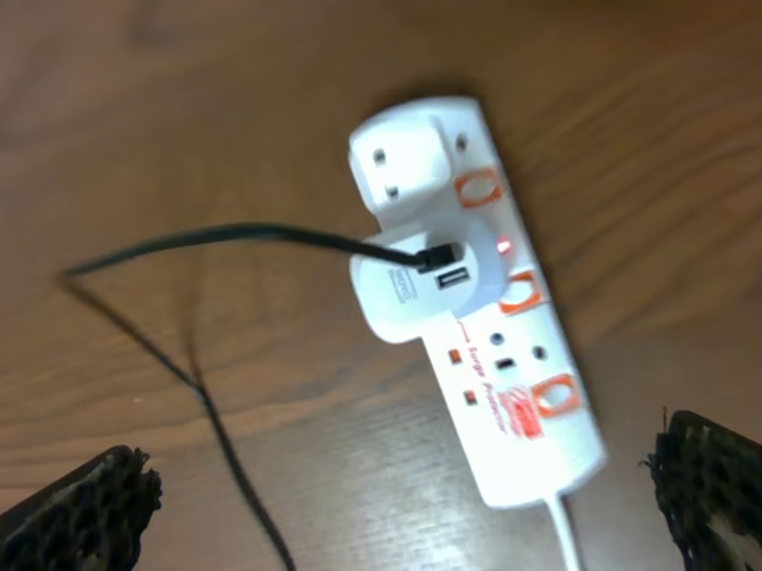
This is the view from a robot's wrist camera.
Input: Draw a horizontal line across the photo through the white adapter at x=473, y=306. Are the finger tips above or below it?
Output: below
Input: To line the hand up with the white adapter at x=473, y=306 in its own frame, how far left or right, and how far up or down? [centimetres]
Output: 3.9 cm to the right and 3.2 cm down
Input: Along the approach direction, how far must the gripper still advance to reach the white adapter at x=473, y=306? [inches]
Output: 5.1 in
